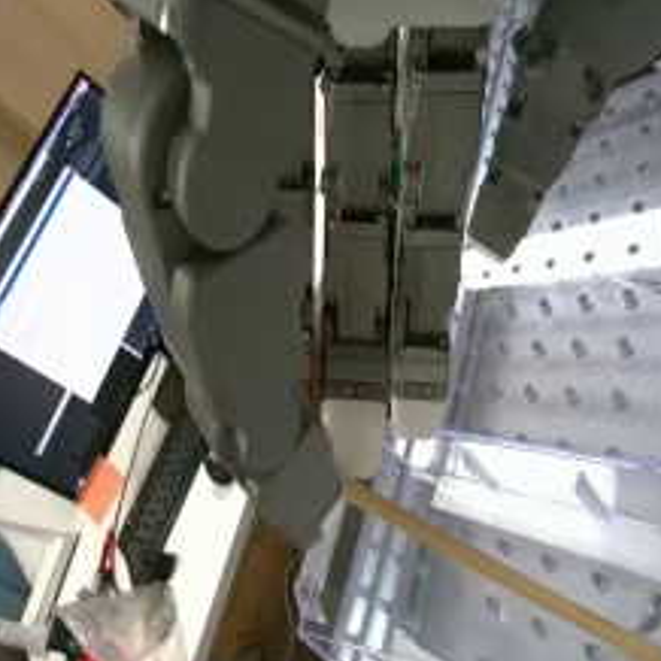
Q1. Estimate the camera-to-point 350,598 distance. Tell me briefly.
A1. 28.7 cm or so.

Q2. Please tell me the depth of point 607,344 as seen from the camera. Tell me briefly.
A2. About 24.5 cm from the camera.

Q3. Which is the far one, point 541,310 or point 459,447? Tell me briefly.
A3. I'd go with point 541,310.

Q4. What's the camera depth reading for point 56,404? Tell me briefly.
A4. Point 56,404 sits about 78.2 cm away.

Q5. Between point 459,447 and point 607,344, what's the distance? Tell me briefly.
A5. About 10.4 cm, straight-line.

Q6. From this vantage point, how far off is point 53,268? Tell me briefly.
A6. Point 53,268 sits about 78.3 cm away.

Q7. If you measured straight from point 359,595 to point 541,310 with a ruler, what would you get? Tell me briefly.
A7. Roughly 19.9 cm.

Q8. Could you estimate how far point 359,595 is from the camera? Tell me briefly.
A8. 29.4 cm.

